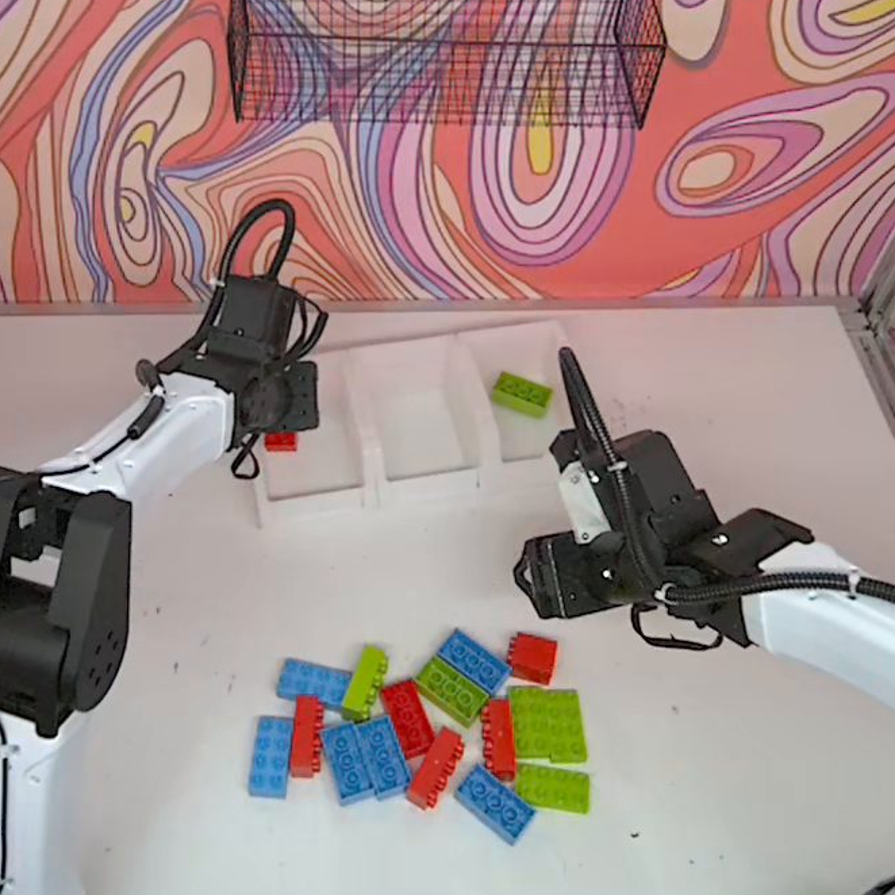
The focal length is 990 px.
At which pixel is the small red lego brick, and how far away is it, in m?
(529, 656), 0.928 m
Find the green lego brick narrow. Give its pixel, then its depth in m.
(372, 661), 0.910 m
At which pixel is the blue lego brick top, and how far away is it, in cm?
(480, 665), 91.8 cm
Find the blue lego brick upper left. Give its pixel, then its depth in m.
(327, 684), 0.908 m
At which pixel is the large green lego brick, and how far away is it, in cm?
(548, 721), 89.4 cm
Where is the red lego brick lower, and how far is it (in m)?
(430, 771), 0.848 m
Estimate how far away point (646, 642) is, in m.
0.75
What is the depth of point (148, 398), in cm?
67.7
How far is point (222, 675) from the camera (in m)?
0.93
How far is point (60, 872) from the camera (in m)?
0.64
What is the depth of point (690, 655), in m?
0.72
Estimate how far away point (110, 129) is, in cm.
109.2
